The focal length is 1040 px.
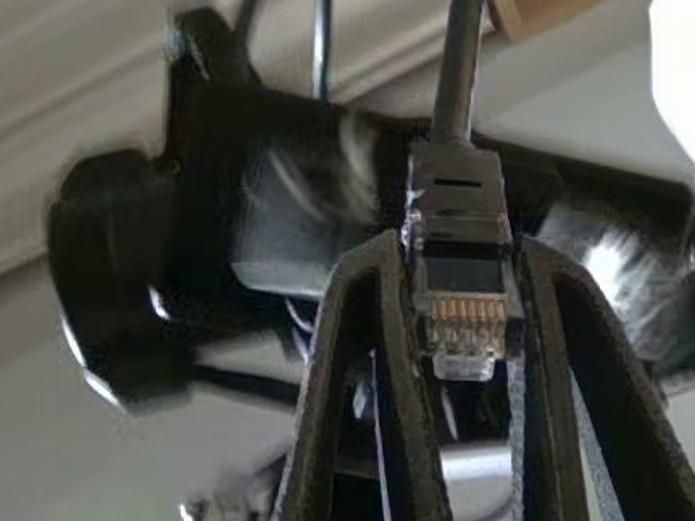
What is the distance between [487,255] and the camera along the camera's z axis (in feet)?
0.406

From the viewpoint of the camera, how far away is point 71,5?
2.453 m

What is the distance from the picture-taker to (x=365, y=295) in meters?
0.117

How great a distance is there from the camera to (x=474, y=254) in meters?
0.123
